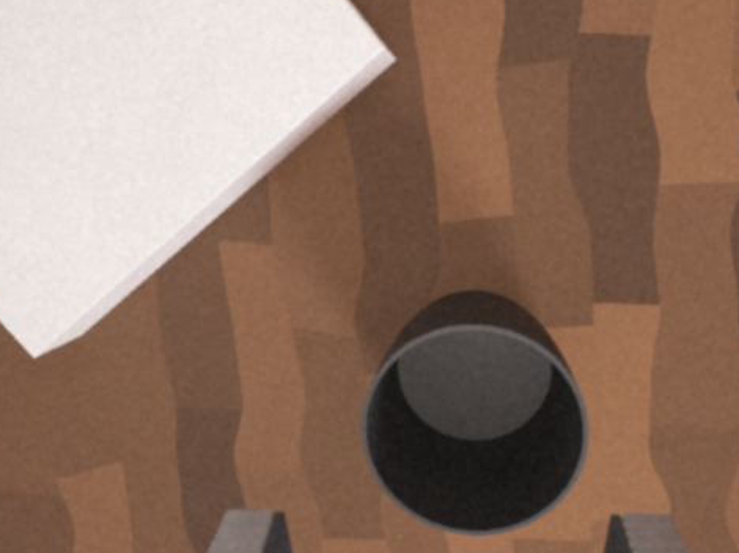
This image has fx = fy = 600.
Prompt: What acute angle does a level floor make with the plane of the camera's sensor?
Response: 16 degrees

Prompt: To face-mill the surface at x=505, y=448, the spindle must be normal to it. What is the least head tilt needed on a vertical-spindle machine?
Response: 83 degrees

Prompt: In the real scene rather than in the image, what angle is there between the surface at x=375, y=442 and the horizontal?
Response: 88 degrees

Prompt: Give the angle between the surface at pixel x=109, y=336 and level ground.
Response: 0 degrees

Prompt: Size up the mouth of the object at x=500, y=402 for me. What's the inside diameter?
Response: 6.3 cm

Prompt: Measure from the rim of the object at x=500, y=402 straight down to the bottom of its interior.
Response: 5.1 cm

